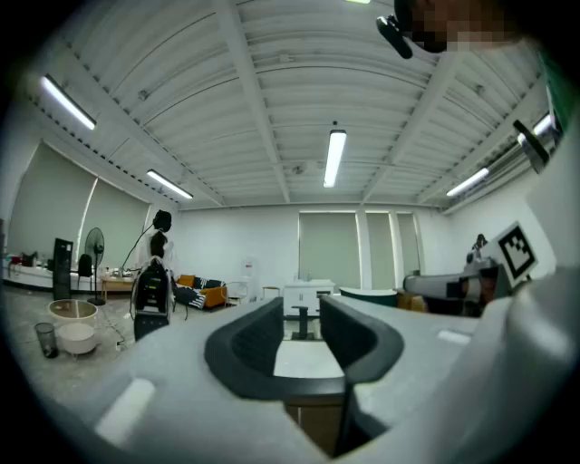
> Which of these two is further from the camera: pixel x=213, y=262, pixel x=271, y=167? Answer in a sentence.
Of pixel x=213, y=262 and pixel x=271, y=167, the one with the larger depth is pixel x=213, y=262.
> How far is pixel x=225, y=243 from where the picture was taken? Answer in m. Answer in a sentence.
The camera is separated from pixel x=225, y=243 by 3.41 m.
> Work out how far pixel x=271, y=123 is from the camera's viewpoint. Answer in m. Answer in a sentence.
The range from the camera to pixel x=271, y=123 is 1.50 m.
